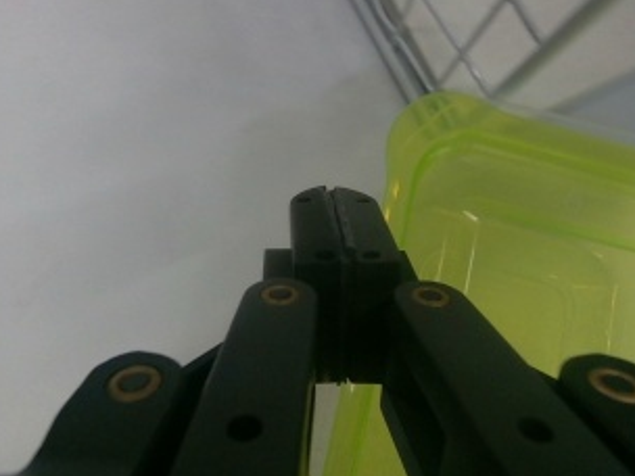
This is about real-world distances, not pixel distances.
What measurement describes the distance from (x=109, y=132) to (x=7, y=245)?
1.93 inches

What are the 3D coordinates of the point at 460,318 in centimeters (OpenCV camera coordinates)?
(2.3, 1.3, 7.5)

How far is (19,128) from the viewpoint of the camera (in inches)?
5.80

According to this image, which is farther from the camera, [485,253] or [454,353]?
[485,253]

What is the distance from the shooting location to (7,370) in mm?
136

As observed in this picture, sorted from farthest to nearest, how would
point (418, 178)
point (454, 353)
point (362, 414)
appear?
point (418, 178) > point (362, 414) > point (454, 353)

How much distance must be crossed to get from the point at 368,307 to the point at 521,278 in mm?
104

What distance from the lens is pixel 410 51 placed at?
16.2cm

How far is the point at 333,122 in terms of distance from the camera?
0.520ft

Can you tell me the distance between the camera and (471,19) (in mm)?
164

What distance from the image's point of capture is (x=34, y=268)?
0.141m

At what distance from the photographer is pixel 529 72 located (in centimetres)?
16.8

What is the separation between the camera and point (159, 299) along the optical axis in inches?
5.71

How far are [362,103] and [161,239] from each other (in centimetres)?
8.3

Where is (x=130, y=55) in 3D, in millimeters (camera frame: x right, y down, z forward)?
(-65, -64, 155)

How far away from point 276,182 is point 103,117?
6.3 centimetres

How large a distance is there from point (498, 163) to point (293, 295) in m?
0.120

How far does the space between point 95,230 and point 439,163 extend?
0.122 meters

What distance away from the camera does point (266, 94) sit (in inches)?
6.24

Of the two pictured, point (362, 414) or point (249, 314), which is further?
point (362, 414)

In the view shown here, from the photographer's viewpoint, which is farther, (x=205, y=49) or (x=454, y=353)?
(x=205, y=49)

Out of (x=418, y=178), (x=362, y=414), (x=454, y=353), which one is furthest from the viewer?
(x=418, y=178)

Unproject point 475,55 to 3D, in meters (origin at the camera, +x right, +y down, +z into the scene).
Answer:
(0.056, -0.066, 0.165)
